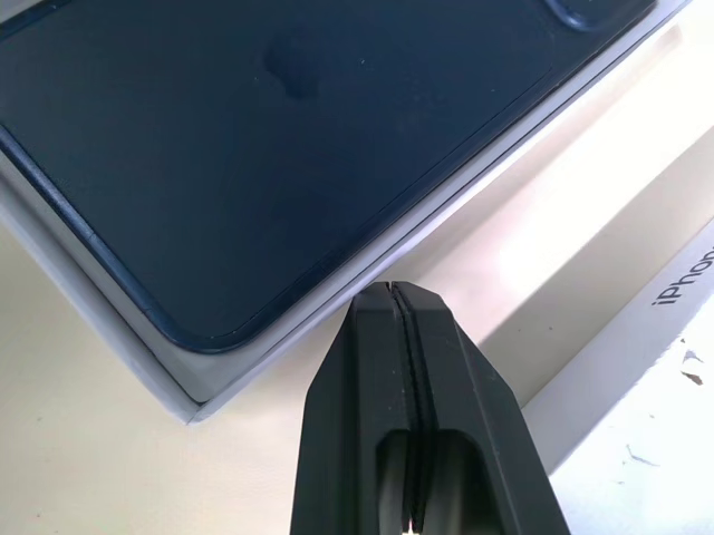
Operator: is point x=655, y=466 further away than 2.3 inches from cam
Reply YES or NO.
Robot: YES
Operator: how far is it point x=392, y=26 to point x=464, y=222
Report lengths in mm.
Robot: 56 millimetres
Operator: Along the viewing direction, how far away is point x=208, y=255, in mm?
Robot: 93 millimetres
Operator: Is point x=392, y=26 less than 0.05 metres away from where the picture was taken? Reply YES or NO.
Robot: NO
